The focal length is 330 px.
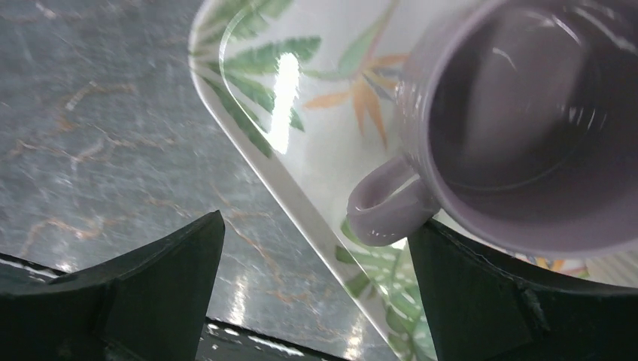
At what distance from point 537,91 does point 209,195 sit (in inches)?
8.24

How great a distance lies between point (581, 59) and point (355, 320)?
0.209 meters

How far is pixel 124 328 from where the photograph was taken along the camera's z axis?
0.074 m

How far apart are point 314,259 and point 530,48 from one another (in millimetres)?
178

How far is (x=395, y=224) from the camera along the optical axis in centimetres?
12.4

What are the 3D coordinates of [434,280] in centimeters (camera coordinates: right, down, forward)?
(4.2, 3.5, 11.6)

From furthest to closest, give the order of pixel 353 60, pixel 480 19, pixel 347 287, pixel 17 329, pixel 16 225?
pixel 16 225, pixel 347 287, pixel 353 60, pixel 480 19, pixel 17 329

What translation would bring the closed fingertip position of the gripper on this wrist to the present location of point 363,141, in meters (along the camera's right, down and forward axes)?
(0.029, -0.041, 0.047)

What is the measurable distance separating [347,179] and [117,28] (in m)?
0.178

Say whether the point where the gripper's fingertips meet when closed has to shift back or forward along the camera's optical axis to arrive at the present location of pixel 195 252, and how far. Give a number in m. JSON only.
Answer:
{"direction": "back", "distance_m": 0.034}

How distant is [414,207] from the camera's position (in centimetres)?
12.1

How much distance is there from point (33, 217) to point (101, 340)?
0.282 metres

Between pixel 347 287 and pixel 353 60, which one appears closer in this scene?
pixel 353 60

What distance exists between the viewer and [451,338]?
0.101 m

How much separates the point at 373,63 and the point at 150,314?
0.523 ft

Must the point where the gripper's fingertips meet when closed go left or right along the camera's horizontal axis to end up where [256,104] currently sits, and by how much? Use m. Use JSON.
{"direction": "left", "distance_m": 0.037}

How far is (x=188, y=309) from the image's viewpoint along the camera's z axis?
0.358 feet

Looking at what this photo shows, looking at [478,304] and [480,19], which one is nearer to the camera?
[478,304]

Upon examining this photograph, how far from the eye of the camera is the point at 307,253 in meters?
0.233

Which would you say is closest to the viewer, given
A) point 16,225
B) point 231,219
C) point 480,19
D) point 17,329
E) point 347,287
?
point 17,329

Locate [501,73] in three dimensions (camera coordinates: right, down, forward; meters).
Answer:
(0.093, -0.055, 0.163)

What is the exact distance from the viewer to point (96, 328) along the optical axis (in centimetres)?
6.5

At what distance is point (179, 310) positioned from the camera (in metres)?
0.102

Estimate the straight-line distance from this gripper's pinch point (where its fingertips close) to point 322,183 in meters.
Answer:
0.063

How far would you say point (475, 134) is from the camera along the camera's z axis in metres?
0.171

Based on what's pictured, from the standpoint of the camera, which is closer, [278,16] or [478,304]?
[478,304]

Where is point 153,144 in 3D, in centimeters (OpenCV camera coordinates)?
(-11.6, -2.7, 22.9)
